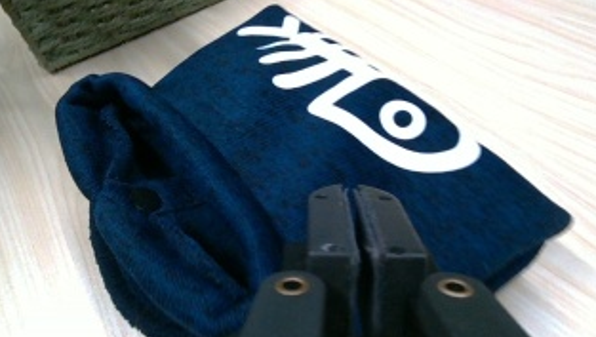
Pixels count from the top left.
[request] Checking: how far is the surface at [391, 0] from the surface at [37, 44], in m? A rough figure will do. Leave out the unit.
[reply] 0.28
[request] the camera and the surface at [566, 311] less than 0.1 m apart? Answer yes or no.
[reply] No
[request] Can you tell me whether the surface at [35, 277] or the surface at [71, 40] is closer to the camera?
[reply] surface at [35, 277]
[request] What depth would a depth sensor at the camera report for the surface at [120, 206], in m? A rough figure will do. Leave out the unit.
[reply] 0.15
